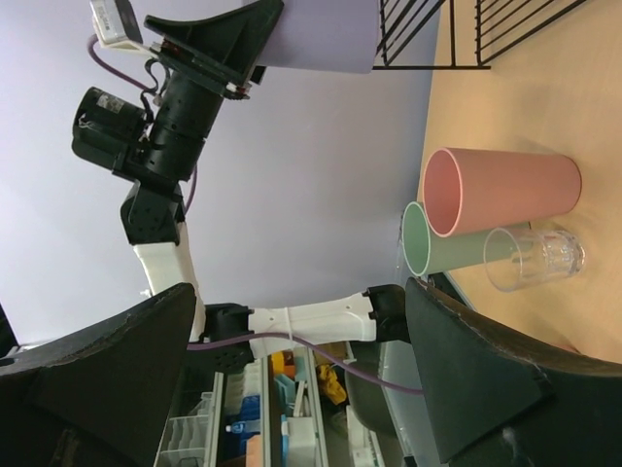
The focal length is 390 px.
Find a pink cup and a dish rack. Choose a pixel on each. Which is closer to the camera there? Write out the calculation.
Pink cup: pixel (476, 189), depth ≈ 33.0 cm
Dish rack: pixel (503, 23), depth ≈ 44.8 cm
Comparison: 33.0 < 44.8
Closer to the camera: pink cup
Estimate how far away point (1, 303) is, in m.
0.854
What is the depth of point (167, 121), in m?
0.386
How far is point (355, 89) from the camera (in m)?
0.699
